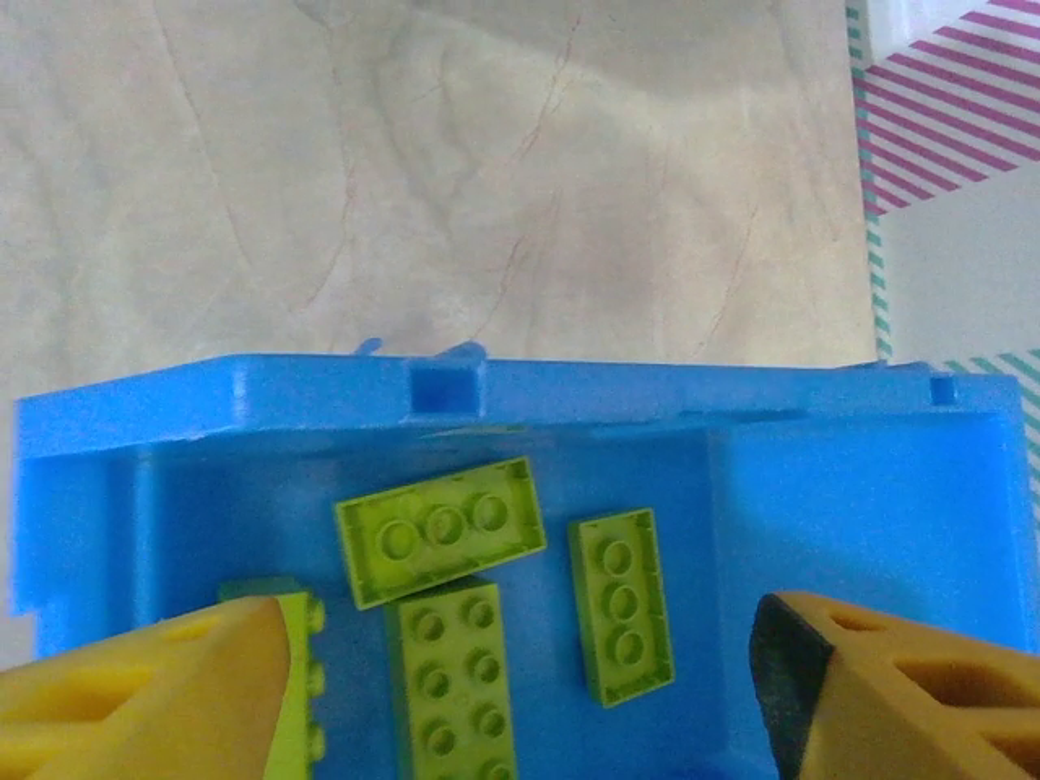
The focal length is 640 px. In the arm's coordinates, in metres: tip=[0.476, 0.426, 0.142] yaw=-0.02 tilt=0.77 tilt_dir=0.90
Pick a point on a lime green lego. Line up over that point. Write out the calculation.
Lime green lego: at (416, 537)
Spot straight below the gripper: (325, 552)
Gap right in the picture ≈ 0.024 m
Gap up in the picture ≈ 0.004 m
Picture right, in the arm's axes = (cos(yaw), sin(yaw)) = (cos(-0.02), sin(-0.02)) = (1.000, -0.020)
Picture up, in the arm's axes = (-sin(yaw), cos(yaw)) = (0.020, 1.000)
Move = gap right * picture right + gap up * picture up = 0.024 * (1.000, -0.020) + 0.004 * (0.020, 1.000) = (0.024, 0.004) m
Target = tip + move = (0.476, 0.426) + (0.024, 0.004) = (0.500, 0.430) m
Length of the move = sqrt(0.024^2 + 0.004^2) = 0.024 m
Lined up before the move (within 0.02 m)? 0.024 >= 0.02, so no
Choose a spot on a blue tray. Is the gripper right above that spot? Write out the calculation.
Blue tray: at (868, 486)
Spot straight below the gripper: (325, 552)
Gap right in the picture ≈ 0.152 m
Gap up in the picture ≈ 0.018 m
Picture right, in the arm's axes = (cos(yaw), sin(yaw)) = (cos(-0.02), sin(-0.02)) = (1.000, -0.020)
Picture up, in the arm's axes = (-sin(yaw), cos(yaw)) = (0.020, 1.000)
Move = gap right * picture right + gap up * picture up = 0.152 * (1.000, -0.020) + 0.018 * (0.020, 1.000) = (0.152, 0.015) m
Target = tip + move = (0.476, 0.426) + (0.152, 0.015) = (0.628, 0.441) m
Length of the move = sqrt(0.152^2 + 0.015^2) = 0.153 m
Lined up (within 0.02 m)? 0.153 >= 0.02, so no
